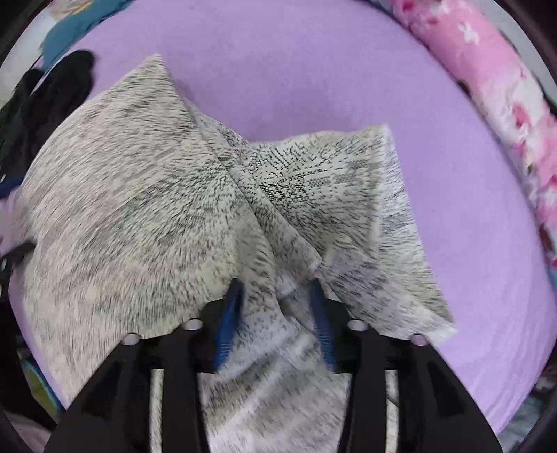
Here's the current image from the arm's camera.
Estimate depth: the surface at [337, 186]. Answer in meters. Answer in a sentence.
From the lens, the surface at [337, 186] is about 0.144 meters away.
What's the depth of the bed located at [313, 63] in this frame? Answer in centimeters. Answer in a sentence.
From the viewpoint of this photo, the bed located at [313, 63] is 21.4 centimeters away.
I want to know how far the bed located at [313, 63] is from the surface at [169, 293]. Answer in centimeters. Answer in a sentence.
A straight line from the bed located at [313, 63] to the surface at [169, 293] would be 30.7 centimeters long.
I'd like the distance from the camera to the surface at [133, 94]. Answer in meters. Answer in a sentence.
The z-distance from the camera to the surface at [133, 94] is 0.141 meters.
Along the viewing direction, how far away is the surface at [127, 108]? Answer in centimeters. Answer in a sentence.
The camera is separated from the surface at [127, 108] by 14.2 centimeters.
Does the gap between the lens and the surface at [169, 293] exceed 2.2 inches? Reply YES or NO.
YES
